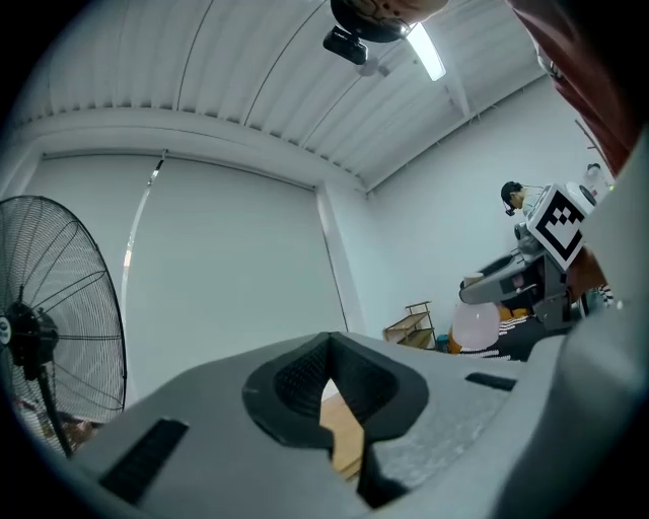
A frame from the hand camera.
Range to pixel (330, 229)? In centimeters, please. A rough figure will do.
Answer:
Around 170 centimeters
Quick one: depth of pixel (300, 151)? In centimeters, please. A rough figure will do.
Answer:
Around 157 centimeters
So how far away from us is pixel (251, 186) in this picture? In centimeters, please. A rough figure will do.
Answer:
Around 134 centimeters
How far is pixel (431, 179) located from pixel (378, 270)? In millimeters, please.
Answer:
Around 1476 millimeters
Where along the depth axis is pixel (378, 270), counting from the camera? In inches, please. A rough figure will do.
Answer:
Around 71 inches
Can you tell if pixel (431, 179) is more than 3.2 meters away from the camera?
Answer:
No
